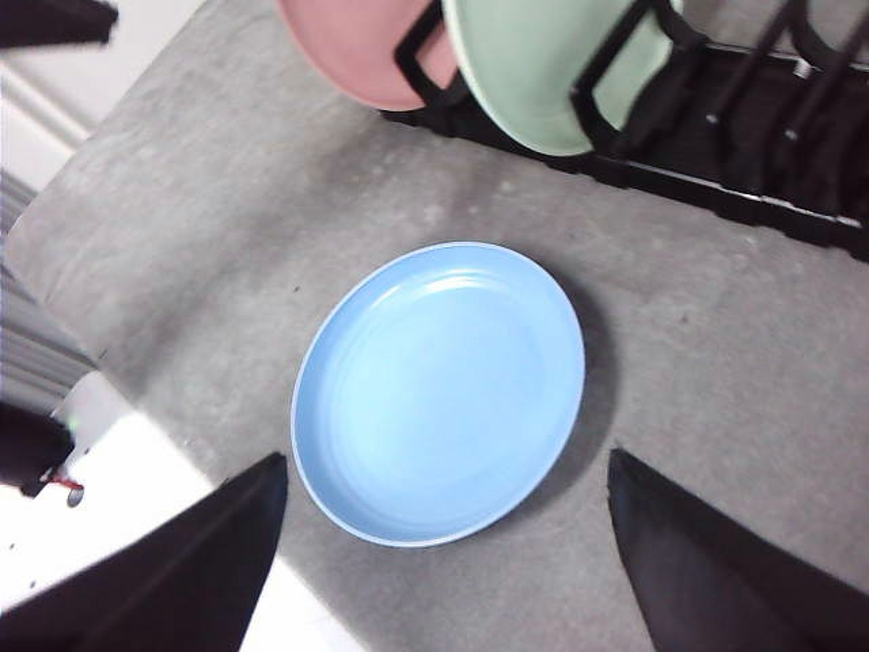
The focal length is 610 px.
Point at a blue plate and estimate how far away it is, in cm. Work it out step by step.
Location: (439, 383)
Edges: (322, 509), (552, 279)
Apparent size = √((552 - 322)² + (509 - 279)²) = 325 px
True size ≈ 19.5 cm
Depth = focal length · true size / apparent size = 610 · 19.5 / 325 = 36.6 cm
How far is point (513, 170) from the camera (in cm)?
46.2
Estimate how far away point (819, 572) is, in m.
0.08
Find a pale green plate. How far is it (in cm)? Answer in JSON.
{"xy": [523, 50], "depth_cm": 37.7}
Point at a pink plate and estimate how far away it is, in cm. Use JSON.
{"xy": [348, 37], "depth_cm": 48.0}
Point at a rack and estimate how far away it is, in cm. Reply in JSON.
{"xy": [750, 135], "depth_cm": 37.3}
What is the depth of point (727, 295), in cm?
35.0
